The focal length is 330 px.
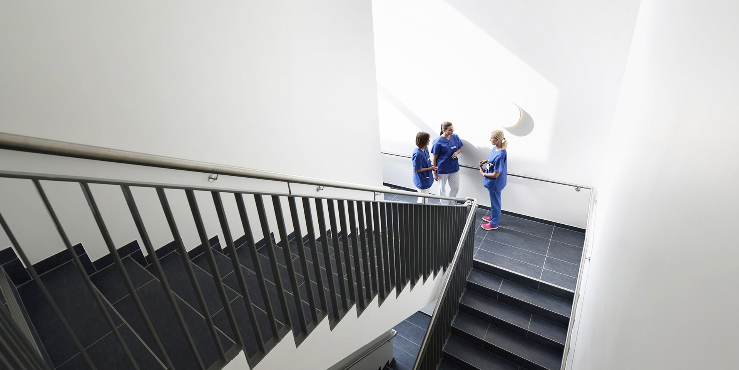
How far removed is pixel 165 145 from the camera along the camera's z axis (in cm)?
271

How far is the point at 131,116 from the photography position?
2494 millimetres

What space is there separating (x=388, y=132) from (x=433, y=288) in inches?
147

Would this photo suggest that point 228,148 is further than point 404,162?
No

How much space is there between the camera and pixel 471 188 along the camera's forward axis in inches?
265

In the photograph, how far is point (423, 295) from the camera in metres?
4.30

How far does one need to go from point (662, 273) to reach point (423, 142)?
195 inches

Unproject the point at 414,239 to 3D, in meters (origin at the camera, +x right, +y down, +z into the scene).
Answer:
(0.47, 0.56, 3.49)

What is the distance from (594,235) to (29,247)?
18.0 ft

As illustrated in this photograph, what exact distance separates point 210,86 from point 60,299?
72.2 inches

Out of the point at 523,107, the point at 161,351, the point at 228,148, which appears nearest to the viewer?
the point at 161,351

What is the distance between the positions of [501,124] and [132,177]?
17.1 ft

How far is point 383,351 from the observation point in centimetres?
566

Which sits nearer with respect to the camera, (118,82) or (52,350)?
(52,350)

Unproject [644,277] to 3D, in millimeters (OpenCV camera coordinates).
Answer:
(922, 309, 1123)

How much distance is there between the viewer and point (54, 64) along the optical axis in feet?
6.95

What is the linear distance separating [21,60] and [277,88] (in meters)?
1.81

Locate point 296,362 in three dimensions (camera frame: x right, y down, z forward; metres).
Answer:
(-0.47, 1.14, 2.16)

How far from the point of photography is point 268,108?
335 centimetres

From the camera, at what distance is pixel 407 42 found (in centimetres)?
598

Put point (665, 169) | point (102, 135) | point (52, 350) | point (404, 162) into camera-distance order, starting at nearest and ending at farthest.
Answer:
point (665, 169)
point (52, 350)
point (102, 135)
point (404, 162)

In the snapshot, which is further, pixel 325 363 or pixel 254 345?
pixel 325 363

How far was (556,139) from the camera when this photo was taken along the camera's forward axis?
5.38m
